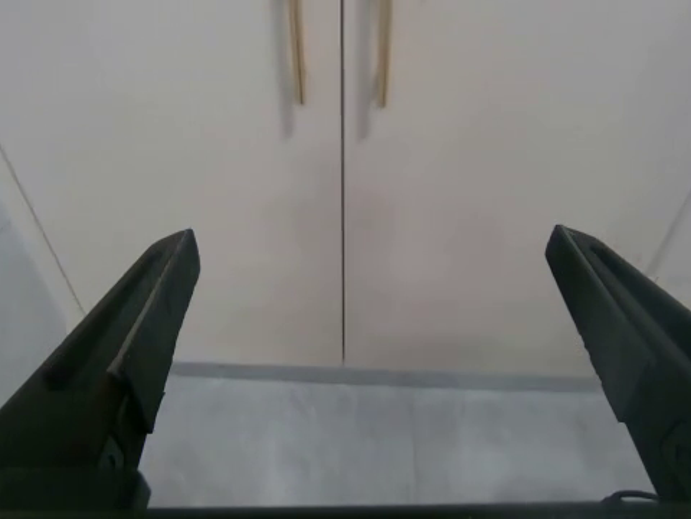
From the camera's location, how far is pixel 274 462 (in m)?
0.806

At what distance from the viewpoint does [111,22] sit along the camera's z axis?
45.0 centimetres

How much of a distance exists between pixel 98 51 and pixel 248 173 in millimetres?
194

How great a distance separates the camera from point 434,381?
90.8 cm

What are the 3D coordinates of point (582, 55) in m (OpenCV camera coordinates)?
(0.232, -0.200, 0.459)

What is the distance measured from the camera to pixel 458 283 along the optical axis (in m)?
0.670

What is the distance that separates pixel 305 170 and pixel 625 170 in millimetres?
372

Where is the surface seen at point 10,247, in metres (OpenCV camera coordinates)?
(-0.449, -0.017, 0.619)

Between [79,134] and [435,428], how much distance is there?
0.722 m

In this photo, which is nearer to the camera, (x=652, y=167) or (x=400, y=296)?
(x=652, y=167)

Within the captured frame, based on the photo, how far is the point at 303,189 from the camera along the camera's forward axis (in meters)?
0.571

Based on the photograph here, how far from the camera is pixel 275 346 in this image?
0.778 metres

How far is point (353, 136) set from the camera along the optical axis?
0.522 m

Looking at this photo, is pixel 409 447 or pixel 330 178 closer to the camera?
pixel 330 178

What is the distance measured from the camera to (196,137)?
0.529 m

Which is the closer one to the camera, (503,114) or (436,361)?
(503,114)

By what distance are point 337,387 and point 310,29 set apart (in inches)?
25.61

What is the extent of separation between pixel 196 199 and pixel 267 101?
0.532ft

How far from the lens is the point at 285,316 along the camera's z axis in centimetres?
72.7

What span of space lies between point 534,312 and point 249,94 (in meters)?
0.507

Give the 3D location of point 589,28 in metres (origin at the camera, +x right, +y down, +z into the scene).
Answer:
(0.231, -0.219, 0.442)
